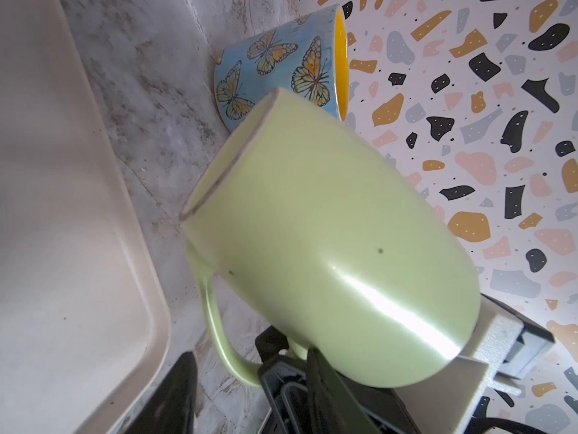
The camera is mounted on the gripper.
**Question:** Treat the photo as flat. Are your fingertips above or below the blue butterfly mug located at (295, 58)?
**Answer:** below

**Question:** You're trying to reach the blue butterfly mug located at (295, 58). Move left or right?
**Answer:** right

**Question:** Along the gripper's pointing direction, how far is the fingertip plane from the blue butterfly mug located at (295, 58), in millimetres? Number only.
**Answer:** 160

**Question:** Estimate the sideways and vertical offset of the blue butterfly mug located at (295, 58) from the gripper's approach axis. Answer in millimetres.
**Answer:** 32 to the right and 112 up

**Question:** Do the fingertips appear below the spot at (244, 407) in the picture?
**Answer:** no

